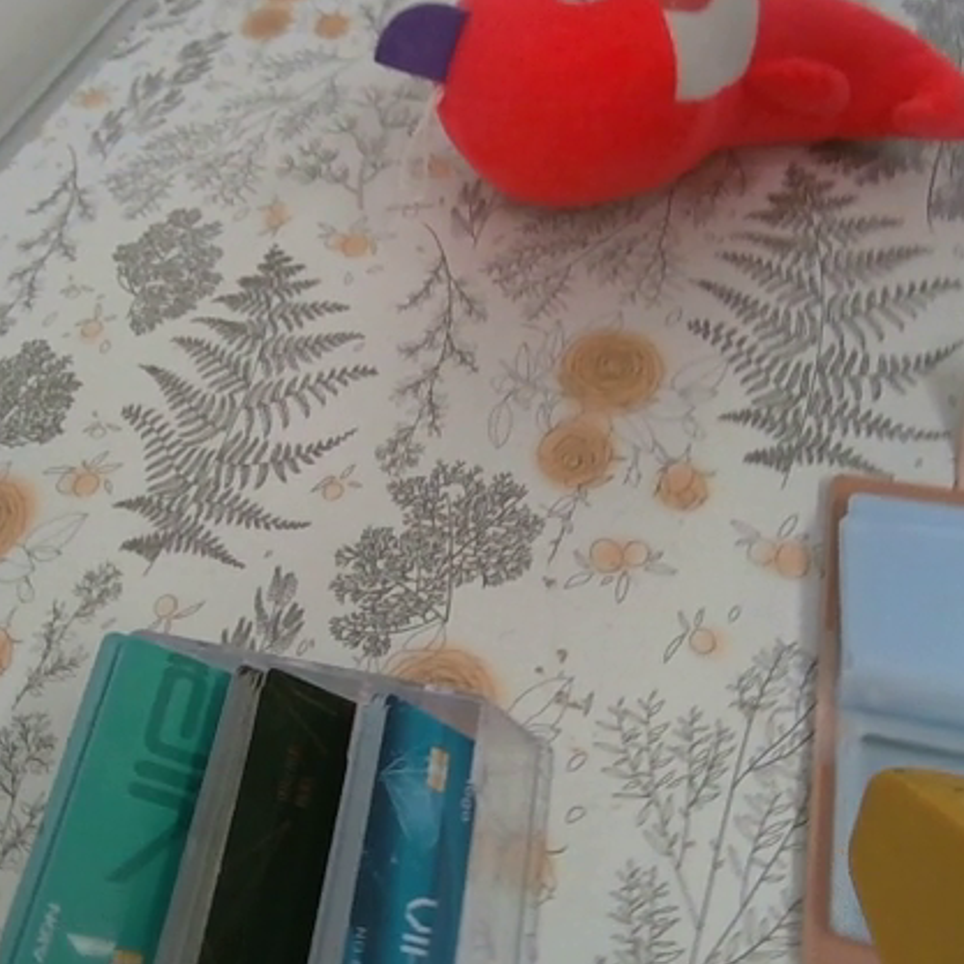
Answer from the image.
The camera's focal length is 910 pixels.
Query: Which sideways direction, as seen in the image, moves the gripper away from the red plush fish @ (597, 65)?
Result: left
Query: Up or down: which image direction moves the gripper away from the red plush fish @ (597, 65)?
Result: down
